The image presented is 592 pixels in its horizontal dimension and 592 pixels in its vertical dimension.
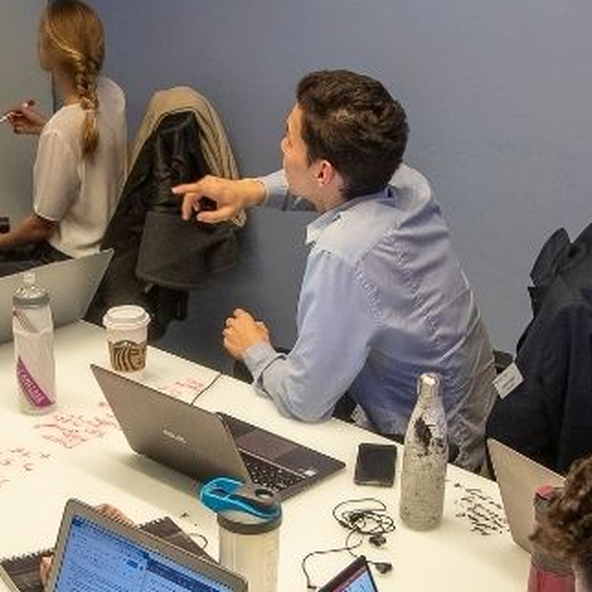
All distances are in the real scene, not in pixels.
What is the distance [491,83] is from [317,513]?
176 cm

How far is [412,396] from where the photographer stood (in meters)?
2.81

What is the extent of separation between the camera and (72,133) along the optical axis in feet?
13.2

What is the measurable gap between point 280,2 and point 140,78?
702 mm

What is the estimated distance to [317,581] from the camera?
6.70 feet

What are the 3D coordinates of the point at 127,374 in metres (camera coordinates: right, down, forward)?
(-0.37, 0.17, 2.81)

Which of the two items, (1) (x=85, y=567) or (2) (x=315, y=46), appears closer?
(1) (x=85, y=567)

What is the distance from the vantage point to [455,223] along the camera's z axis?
12.6 ft

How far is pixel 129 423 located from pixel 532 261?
5.50ft

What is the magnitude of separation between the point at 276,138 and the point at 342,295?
64.8 inches

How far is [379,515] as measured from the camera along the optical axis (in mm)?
2253

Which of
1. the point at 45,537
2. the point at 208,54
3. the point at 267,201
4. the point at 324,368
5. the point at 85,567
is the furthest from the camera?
the point at 208,54

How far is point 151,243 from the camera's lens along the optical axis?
154 inches

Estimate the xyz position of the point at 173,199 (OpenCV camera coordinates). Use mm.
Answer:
(-373, -293, 3963)

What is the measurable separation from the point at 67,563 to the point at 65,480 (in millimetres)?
565

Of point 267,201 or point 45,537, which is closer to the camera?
point 45,537

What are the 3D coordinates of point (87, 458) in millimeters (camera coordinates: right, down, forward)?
(-396, 309, 2435)

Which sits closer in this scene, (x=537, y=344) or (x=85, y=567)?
(x=85, y=567)

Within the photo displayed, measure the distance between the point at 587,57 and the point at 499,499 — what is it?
1.55 m

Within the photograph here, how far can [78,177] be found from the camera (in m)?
4.10

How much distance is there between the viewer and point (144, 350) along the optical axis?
9.26 feet

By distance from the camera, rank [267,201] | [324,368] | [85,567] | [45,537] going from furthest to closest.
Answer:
1. [267,201]
2. [324,368]
3. [45,537]
4. [85,567]

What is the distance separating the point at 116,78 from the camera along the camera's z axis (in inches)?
183
